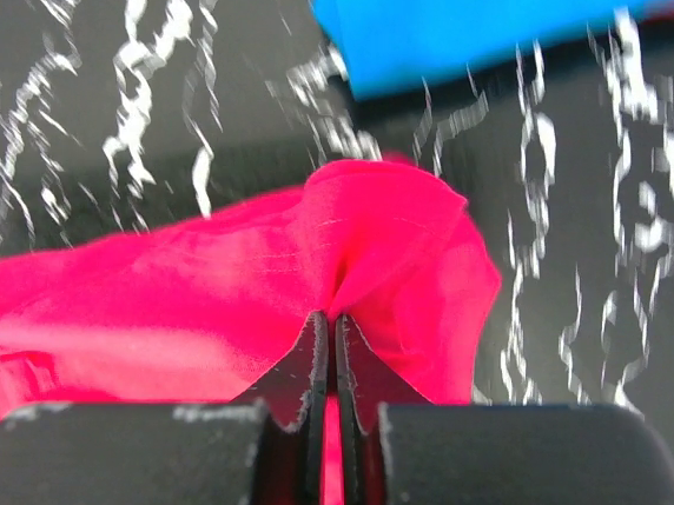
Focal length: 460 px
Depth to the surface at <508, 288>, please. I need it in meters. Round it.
0.26
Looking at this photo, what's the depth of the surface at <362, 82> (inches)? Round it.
9
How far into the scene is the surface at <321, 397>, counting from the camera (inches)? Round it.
3
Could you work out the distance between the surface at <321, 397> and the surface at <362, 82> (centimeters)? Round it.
18
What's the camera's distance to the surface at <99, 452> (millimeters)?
32
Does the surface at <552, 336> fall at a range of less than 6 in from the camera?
no
